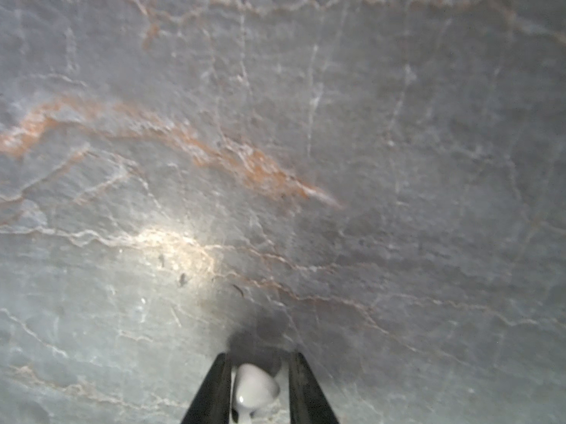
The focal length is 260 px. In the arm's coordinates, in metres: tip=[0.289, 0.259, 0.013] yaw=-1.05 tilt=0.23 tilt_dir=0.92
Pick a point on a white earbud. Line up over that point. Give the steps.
White earbud: pixel (256, 389)
Where the gripper would land: (258, 370)
Offset right in the image ≈ 0.000 m
Offset up in the image ≈ -0.001 m
Image right, in the arm's axes = (cos(yaw), sin(yaw)) = (cos(-1.05), sin(-1.05)) = (0.498, -0.867)
Image up, in the arm's axes = (-sin(yaw), cos(yaw)) = (0.867, 0.498)
Move = offset right × image right + offset up × image up = 0.000 × (0.498, -0.867) + (-0.001) × (0.867, 0.498) = (-0.001, 0.000) m
New position = tip + move = (0.289, 0.259) + (-0.001, 0.000) = (0.288, 0.259) m
Length of the move = √((-0.001)² + 0.000²) = 0.001 m
Lined up to begin with (within 0.02 m)? 0.001 < 0.02, so yes
